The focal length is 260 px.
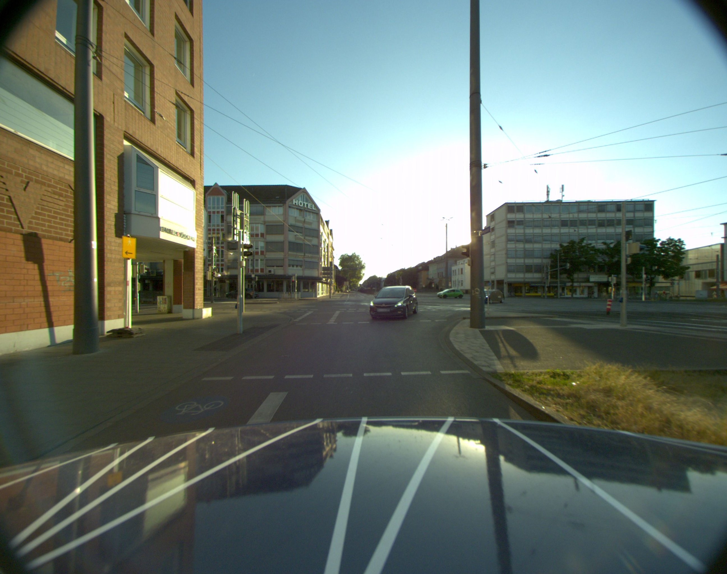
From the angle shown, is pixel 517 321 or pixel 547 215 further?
pixel 547 215

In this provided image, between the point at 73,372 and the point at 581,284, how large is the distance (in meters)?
66.9

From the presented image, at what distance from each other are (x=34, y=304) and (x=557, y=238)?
6712cm

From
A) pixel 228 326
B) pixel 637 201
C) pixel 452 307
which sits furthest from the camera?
pixel 637 201

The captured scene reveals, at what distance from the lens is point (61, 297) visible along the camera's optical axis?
6.48 meters

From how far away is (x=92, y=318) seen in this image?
581 centimetres

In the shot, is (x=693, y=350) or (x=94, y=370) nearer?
(x=94, y=370)

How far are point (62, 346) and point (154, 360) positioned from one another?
9.42ft

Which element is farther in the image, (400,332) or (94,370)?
(400,332)

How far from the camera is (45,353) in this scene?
6140 millimetres

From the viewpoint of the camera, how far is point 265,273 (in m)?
43.8

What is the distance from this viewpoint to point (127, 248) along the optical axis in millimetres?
7516

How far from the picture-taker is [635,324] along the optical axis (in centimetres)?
1103

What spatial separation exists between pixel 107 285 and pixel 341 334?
7.31 metres

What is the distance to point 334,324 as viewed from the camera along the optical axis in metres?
12.1

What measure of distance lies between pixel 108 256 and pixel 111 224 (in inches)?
39.4

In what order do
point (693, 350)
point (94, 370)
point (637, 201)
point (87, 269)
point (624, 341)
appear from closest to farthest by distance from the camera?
point (94, 370), point (87, 269), point (693, 350), point (624, 341), point (637, 201)

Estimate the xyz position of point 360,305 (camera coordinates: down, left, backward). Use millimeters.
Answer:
(1398, 431, -23186)

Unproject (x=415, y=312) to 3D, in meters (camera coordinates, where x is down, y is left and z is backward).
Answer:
(1.30, -2.96, -14.98)

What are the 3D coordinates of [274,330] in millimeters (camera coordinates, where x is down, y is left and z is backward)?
(1643, 3634, -10285)

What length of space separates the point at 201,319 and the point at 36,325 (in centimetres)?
600

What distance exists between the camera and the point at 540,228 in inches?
2069

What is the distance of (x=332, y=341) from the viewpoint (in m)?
8.06
